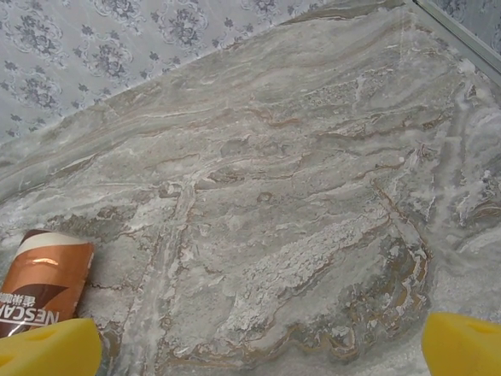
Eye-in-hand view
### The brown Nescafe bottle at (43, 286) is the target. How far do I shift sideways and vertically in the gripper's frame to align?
Go 0.171 m left and 0.098 m down.

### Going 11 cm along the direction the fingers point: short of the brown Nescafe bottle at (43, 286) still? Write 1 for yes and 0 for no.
1

